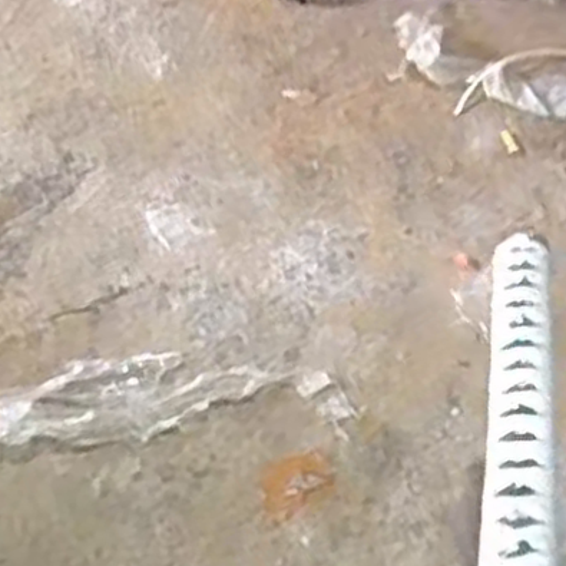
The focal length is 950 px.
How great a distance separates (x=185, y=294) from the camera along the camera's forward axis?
35.66 inches

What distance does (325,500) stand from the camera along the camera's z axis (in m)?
0.79

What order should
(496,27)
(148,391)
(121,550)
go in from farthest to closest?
(496,27) → (148,391) → (121,550)

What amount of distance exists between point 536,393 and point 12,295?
54.3 cm

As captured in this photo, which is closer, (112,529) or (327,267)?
(112,529)

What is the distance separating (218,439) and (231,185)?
299mm

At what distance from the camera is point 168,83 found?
42.97 inches

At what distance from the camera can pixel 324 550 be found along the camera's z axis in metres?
0.76

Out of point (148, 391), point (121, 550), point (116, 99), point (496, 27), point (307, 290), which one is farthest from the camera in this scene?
point (496, 27)

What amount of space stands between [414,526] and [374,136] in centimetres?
45.9

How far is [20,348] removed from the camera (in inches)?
33.78

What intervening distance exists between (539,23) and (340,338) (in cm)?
56.1

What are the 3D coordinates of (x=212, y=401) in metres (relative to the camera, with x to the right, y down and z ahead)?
(-0.061, 0.103, 0.829)

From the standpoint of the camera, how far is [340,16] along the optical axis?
1.18m

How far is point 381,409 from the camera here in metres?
0.84

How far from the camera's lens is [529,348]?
54.9 centimetres

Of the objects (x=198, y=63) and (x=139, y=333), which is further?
(x=198, y=63)

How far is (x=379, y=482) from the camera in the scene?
0.80 metres

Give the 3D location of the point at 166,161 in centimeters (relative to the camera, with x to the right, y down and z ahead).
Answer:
(-12.4, -13.1, 101.6)

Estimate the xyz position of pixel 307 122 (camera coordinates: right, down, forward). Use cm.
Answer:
(2.7, -18.1, 106.7)

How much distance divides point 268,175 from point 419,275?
200 millimetres

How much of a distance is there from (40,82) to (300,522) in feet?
1.97

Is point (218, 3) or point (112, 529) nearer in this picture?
point (112, 529)
